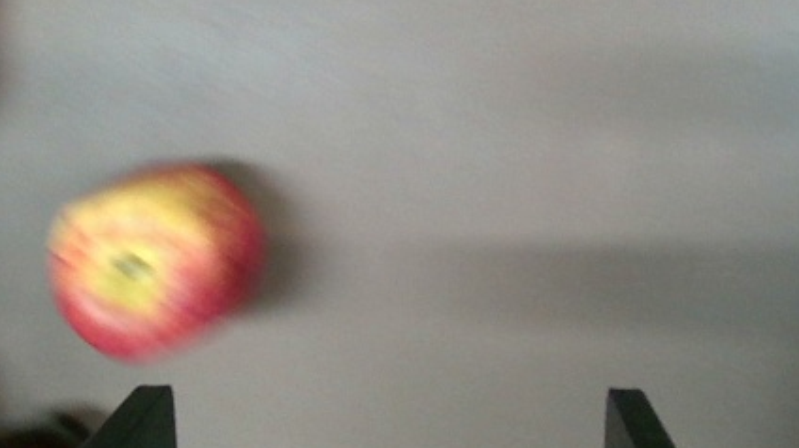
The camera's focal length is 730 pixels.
(1) Hit the red-and-yellow apple sideways toward the nearest side edge of the frame. Which way is that, left or right?
Solution: left
(2) To slip past the red-and-yellow apple without contact, should the gripper travel along the right or left part of the frame?
Solution: right
